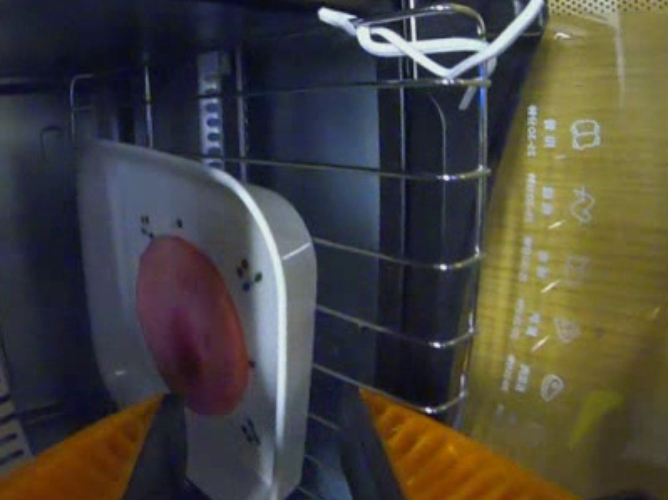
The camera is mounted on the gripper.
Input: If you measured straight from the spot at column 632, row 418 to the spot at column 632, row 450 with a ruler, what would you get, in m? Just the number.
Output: 0.015
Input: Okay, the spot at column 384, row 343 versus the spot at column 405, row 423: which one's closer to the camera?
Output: spot at column 405, row 423
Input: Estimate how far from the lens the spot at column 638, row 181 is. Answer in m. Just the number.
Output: 0.140
